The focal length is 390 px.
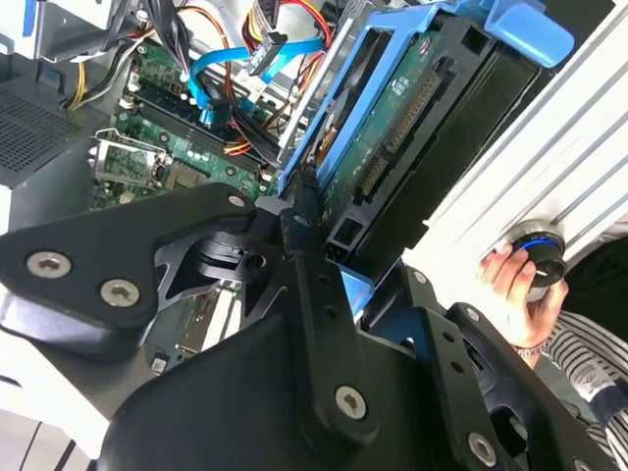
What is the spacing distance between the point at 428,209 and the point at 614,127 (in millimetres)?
395

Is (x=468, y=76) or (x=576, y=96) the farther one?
(x=576, y=96)

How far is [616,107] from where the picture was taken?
1.222 feet

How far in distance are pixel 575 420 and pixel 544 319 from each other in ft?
1.439

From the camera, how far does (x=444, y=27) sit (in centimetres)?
9.9

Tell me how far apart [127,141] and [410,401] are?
397 mm

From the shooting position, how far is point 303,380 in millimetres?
66

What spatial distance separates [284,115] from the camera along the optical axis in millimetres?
331

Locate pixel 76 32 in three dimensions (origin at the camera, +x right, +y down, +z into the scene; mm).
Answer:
(-154, -131, 251)

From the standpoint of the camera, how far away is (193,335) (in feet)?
1.468

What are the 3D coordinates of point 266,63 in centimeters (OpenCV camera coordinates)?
(-2.3, -8.7, 19.7)

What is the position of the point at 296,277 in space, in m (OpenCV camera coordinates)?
(-0.003, 0.010, 0.089)

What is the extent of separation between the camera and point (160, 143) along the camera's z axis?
404mm

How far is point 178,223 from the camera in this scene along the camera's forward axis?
0.293 feet

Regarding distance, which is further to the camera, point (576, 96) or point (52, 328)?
point (576, 96)

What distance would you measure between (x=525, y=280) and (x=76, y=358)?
451 mm

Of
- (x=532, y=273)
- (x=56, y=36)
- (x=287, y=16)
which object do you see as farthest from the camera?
(x=532, y=273)

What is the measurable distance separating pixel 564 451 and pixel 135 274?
0.091 metres

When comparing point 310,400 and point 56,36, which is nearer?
point 310,400

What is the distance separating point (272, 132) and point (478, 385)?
0.288 metres

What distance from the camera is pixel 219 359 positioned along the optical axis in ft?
0.219

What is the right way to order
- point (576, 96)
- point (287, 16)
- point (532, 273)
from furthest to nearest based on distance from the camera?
point (532, 273) > point (576, 96) > point (287, 16)

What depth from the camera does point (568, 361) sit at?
2.249 ft
